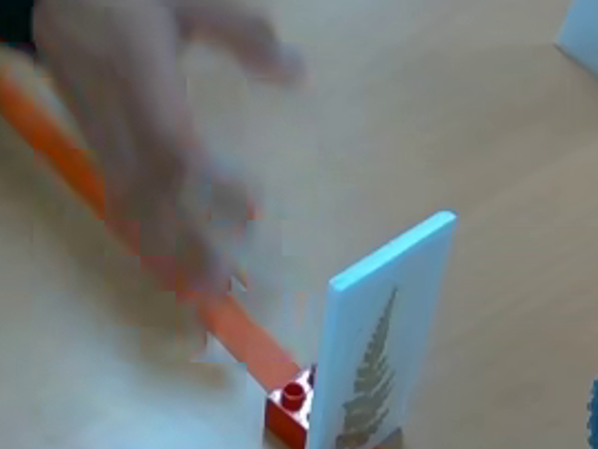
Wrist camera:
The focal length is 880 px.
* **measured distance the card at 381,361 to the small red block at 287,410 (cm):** 4.9
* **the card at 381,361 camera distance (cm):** 31.1
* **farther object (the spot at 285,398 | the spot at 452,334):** spot at 452,334
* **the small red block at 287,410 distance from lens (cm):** 33.7
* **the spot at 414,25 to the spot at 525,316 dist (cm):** 24.3
